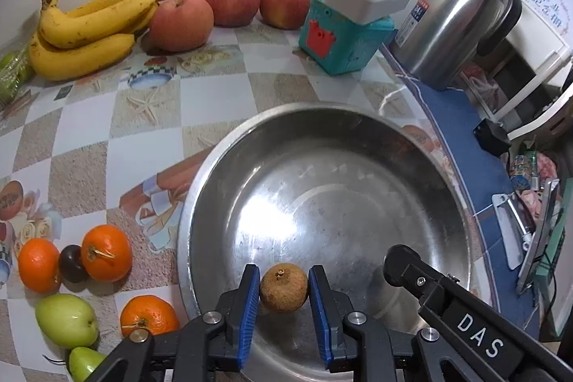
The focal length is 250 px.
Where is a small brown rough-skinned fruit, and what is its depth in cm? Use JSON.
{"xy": [283, 287], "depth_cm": 10.9}
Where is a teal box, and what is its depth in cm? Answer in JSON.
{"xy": [341, 42], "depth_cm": 20.9}
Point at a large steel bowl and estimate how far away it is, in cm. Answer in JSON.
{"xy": [213, 181], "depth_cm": 14.8}
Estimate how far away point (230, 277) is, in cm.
15.4
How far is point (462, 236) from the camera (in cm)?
18.1
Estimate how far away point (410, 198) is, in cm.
21.1
